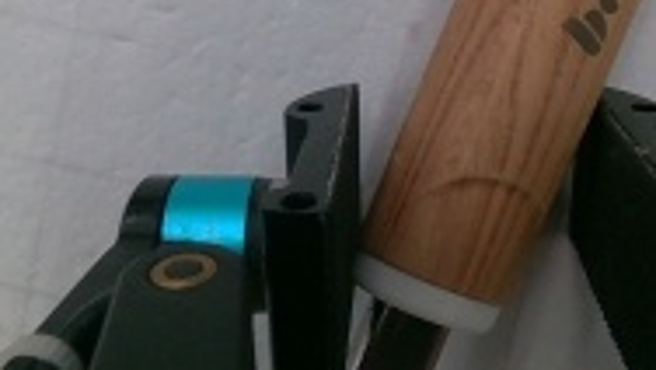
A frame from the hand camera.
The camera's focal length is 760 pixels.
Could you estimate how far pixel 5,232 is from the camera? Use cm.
Around 11.8 centimetres.
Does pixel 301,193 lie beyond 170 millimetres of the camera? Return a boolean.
False
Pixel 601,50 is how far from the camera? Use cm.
Depth: 7.9 centimetres.
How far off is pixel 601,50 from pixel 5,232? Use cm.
Just about 8.9 centimetres.
